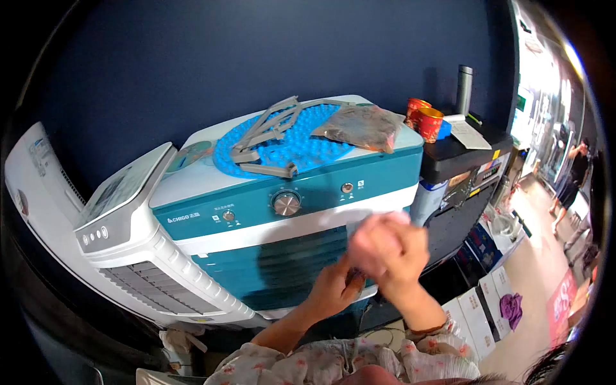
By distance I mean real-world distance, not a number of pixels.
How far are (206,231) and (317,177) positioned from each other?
24.4 centimetres

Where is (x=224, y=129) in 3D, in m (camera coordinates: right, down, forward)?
(-0.226, -0.200, 0.494)

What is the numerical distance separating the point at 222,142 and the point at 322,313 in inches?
16.51

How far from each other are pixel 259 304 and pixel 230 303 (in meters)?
0.175

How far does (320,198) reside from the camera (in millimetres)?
351

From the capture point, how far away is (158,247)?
1.341 feet

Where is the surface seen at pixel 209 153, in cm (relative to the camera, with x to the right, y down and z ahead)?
(-22.6, -11.2, 41.6)

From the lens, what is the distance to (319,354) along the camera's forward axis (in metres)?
0.265

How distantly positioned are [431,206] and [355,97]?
0.389 metres

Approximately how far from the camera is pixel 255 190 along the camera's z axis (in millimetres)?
315

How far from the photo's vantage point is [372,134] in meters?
0.299

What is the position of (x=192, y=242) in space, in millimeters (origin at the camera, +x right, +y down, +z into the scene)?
(-266, 98, 404)

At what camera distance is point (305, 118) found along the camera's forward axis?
449mm

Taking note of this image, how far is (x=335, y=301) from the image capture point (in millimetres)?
260

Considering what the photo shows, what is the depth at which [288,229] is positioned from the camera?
390 millimetres

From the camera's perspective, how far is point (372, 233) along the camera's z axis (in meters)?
0.208
